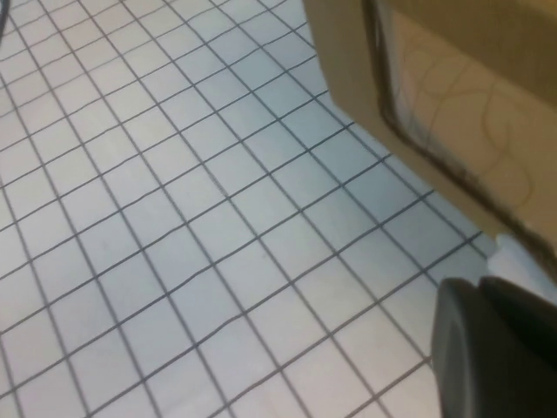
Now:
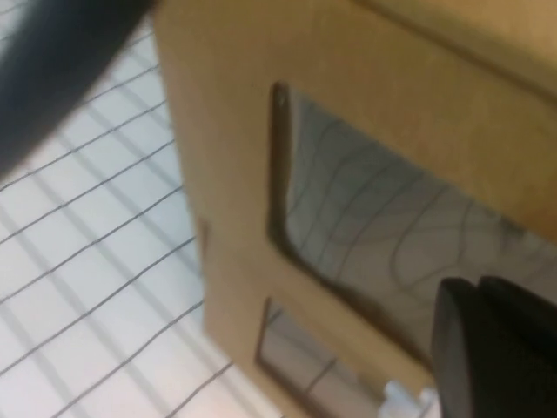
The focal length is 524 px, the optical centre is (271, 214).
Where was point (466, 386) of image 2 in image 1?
on the gripper
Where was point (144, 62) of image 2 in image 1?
out of view
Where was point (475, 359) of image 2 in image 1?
on the gripper
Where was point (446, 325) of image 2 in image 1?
on the gripper
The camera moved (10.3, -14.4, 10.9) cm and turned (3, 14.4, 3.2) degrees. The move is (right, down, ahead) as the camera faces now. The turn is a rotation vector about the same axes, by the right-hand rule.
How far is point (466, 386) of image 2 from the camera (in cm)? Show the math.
In image 1: it moves with the camera, so can't triangulate
Estimated depth ~ 6.8 cm
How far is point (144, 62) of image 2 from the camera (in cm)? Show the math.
In image 1: out of view, so can't triangulate
Estimated depth ~ 57.1 cm
